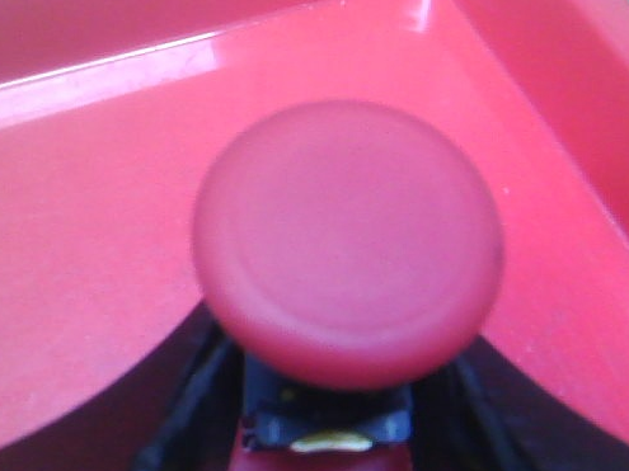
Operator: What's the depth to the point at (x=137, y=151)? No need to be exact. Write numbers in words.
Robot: seventeen centimetres
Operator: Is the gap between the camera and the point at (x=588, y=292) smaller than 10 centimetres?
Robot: no
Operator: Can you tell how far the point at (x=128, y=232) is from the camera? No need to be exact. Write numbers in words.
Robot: sixteen centimetres
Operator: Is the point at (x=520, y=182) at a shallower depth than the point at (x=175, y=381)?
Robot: no
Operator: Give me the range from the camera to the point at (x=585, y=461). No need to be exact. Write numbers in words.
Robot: seven centimetres
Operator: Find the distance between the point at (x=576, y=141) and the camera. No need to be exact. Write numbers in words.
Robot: seventeen centimetres
